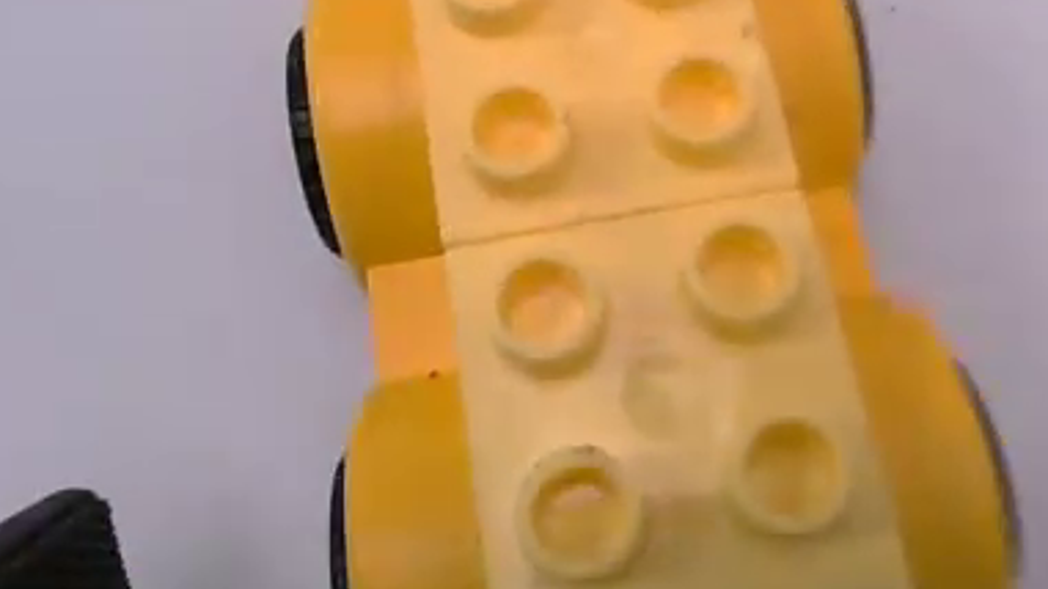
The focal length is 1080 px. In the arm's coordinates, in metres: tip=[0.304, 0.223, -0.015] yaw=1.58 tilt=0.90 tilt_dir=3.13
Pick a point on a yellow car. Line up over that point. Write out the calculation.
Yellow car: pixel (653, 389)
Where the gripper would land: (638, 546)
Offset right in the picture ~ 0.001 m
Offset up in the picture ~ 0.011 m
Picture right, in the arm's axes = (cos(yaw), sin(yaw)) = (cos(1.58), sin(1.58)) = (-0.009, 1.000)
Picture up, in the arm's axes = (-sin(yaw), cos(yaw)) = (-1.000, -0.009)
Move = offset right * picture right + offset up * picture up = 0.001 * (-0.009, 1.000) + 0.011 * (-1.000, -0.009) = (-0.011, 0.001) m
Goal = tip + move = (0.304, 0.223) + (-0.011, 0.001) = (0.293, 0.224) m
Length of the move = sqrt((-0.011)**2 + 0.001**2) = 0.011 m
Lined up to begin with (within 0.02 m)? 0.011 < 0.02, so yes
